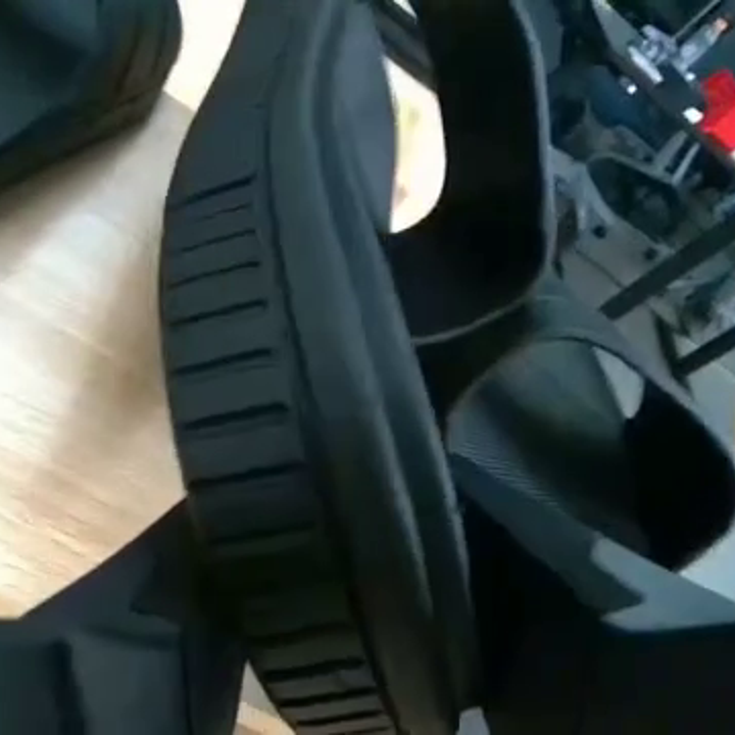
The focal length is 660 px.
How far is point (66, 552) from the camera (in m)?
0.14
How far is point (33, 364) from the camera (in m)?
0.16
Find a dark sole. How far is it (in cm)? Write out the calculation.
Position in the image: (327, 523)
Endpoints: (170, 396), (412, 357)
Size in pixels = sqrt((412 - 170)^2 + (396 - 357)^2) = 245 px
True size ≈ 2.6 cm
Depth = focal length * true size / size in pixels = 660 * 2.6 / 245 = 7.0 cm
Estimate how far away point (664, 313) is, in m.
3.40
